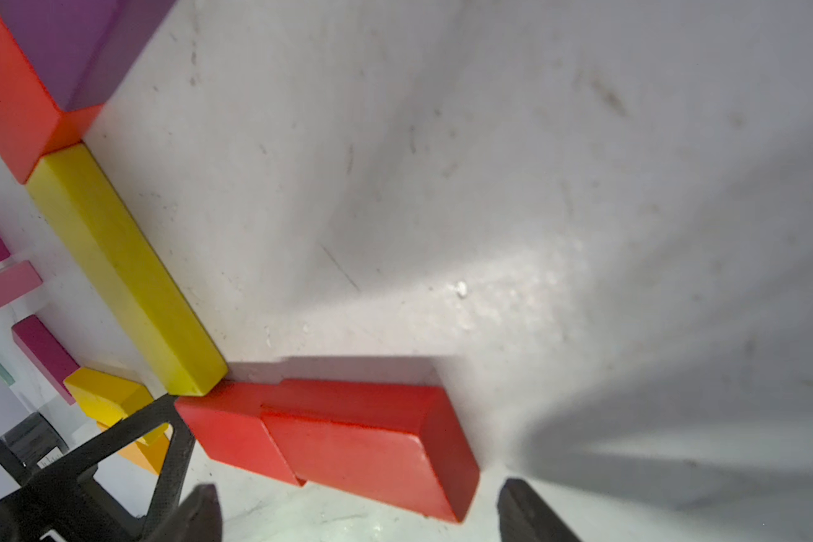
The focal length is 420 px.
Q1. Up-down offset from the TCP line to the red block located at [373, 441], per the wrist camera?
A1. 0.7 cm up

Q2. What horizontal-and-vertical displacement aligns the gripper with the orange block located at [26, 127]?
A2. 9.8 cm left, 6.8 cm up

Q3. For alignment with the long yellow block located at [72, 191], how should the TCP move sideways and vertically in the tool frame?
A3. 9.1 cm left, 4.9 cm up

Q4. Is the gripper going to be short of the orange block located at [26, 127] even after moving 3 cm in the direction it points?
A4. Yes

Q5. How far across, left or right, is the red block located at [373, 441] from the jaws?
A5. 0.4 cm right

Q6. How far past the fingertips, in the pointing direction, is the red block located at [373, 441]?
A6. 1.1 cm

